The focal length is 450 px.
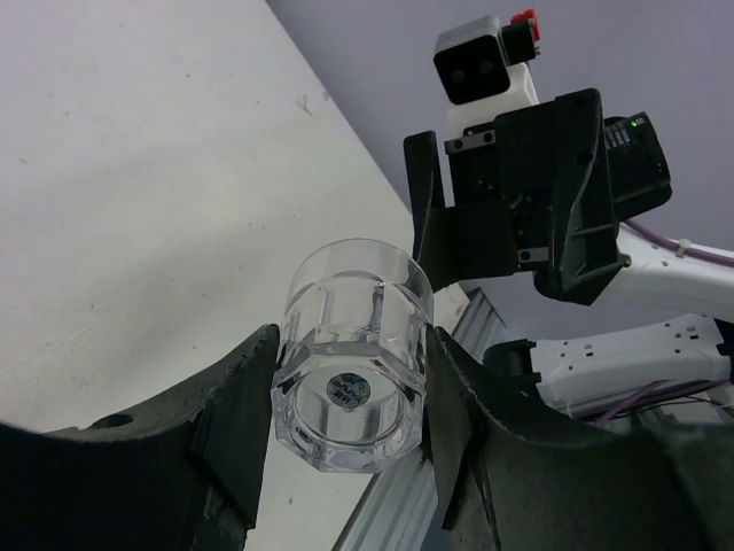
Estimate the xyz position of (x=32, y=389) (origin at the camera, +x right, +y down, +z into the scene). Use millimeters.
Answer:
(-241, 78, 312)

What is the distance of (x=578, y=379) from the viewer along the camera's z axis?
0.506 metres

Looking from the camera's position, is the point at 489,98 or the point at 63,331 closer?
the point at 489,98

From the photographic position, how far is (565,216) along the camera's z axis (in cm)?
22.2

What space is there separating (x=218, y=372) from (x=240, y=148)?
0.516 meters

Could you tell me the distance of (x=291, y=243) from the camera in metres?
0.563

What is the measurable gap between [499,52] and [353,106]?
608 mm

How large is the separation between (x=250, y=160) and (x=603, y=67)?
52.3 centimetres

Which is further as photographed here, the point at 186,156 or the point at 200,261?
the point at 186,156

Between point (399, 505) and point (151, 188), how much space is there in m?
0.436

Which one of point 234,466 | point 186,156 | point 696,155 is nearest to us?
point 234,466

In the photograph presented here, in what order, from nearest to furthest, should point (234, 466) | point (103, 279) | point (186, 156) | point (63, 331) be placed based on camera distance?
point (234, 466) < point (63, 331) < point (103, 279) < point (186, 156)

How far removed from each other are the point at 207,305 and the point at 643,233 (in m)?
0.417

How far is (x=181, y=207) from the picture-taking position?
46.6 centimetres

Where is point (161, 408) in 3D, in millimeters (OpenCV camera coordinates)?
(-40, 24, 83)

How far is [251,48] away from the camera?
679 millimetres

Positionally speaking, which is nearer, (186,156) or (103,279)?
(103,279)

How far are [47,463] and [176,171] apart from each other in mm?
490

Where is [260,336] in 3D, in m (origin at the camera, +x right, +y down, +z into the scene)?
(-0.034, 0.017, 0.135)

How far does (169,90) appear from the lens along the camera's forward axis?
0.521 m

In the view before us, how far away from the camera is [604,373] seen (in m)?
0.496

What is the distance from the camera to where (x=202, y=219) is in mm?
479

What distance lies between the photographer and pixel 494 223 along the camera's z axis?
11.24 inches
